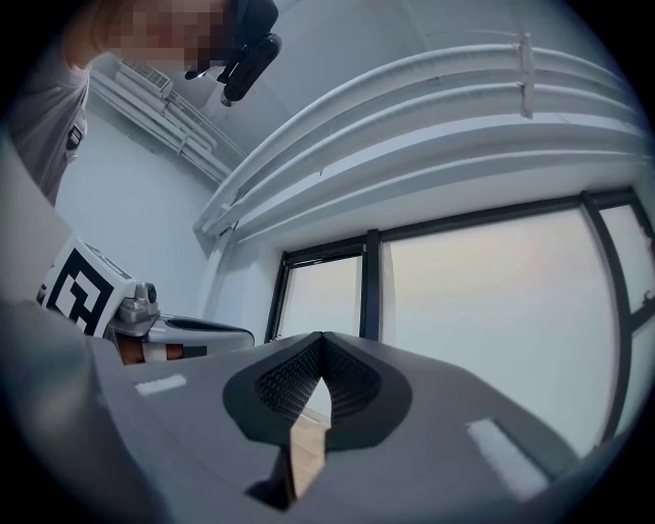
what depth is the spot at (424, 158) at
1) 41.4 centimeters
2) 69.9 centimeters
2
Who's closer to the camera, the spot at (357, 117) or the spot at (457, 221)?
1) the spot at (457, 221)
2) the spot at (357, 117)
1
How far does the spot at (355, 219) lie from the point of view of this shot?
1) 95.5 centimeters
2) 156.6 centimeters
3) 58.2 centimeters
4) 35.5 centimeters
1
Which sits closer to the camera, the spot at (234, 311) or the spot at (213, 266), in this frame?
1) the spot at (234, 311)
2) the spot at (213, 266)
1
What's the range from the camera to the spot at (420, 293)?
1) 79.5 centimeters
2) 56.1 centimeters
1
